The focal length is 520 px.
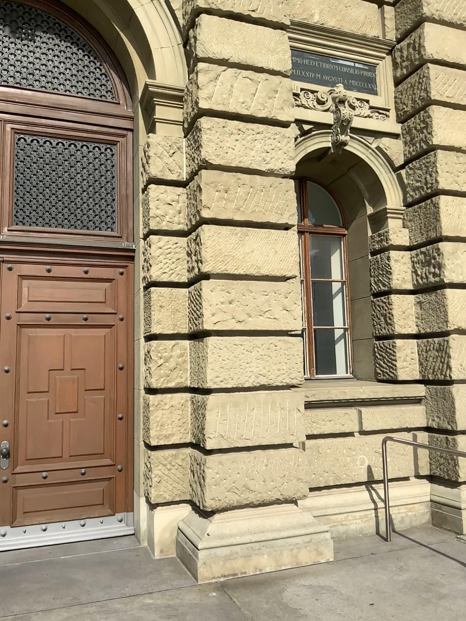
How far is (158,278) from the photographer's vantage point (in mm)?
4914

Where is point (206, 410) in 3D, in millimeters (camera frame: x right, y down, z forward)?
(-224, 925, 4500)

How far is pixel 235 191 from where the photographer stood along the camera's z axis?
15.7ft

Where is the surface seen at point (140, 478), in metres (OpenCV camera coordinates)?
(-0.84, 1.60, 4.76)

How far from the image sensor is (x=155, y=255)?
4961 mm

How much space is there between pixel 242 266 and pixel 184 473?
1946 millimetres

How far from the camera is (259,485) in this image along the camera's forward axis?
4.50 metres

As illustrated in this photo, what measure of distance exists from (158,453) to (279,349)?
145cm

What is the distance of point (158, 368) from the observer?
16.0 feet

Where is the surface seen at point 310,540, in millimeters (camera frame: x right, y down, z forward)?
(676, 2038, 4441)

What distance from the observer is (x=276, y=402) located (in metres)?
4.63

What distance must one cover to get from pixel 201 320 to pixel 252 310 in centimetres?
47

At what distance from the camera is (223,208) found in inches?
187

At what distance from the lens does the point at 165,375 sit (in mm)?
4855

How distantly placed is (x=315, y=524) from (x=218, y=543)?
937 mm

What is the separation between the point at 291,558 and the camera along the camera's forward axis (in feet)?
14.3
